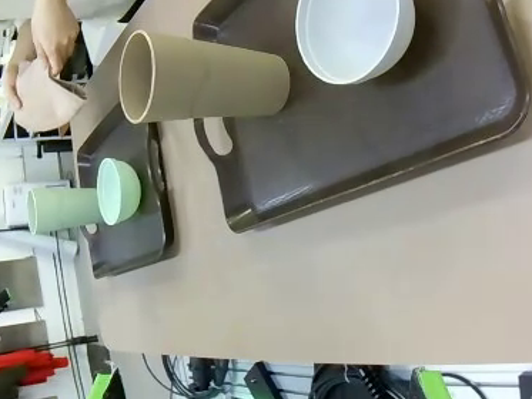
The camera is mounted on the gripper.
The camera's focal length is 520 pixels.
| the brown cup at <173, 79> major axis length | 0.174 m |
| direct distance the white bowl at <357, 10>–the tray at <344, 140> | 0.122 m |
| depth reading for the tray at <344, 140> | 0.478 m |
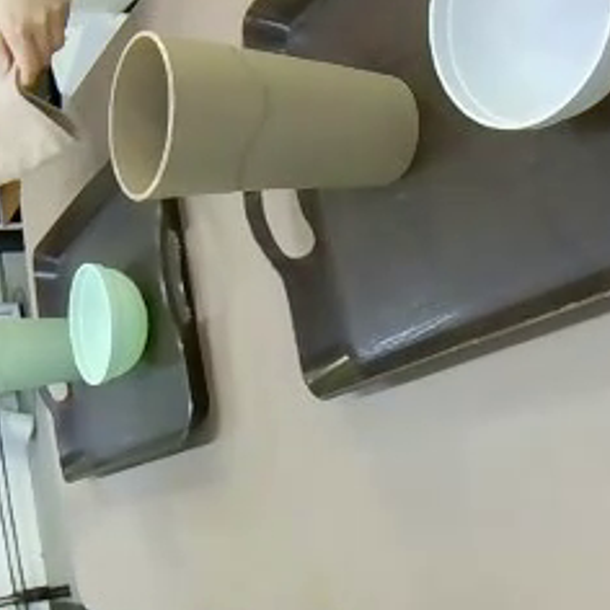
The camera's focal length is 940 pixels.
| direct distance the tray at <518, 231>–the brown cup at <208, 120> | 0.168 m |
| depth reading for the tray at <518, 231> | 0.477 m |
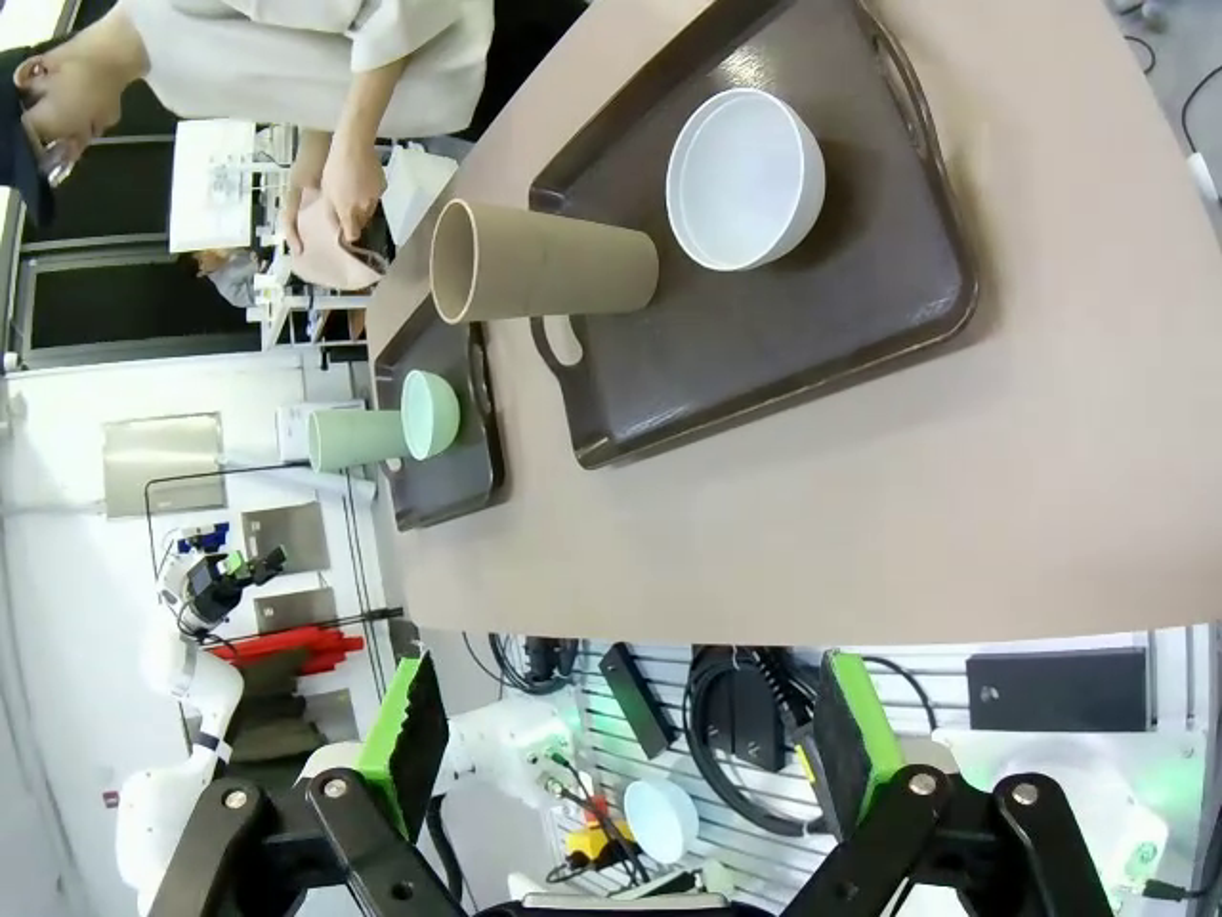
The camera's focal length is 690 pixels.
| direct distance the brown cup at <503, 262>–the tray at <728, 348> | 0.168 m |
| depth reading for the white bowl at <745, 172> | 0.427 m |
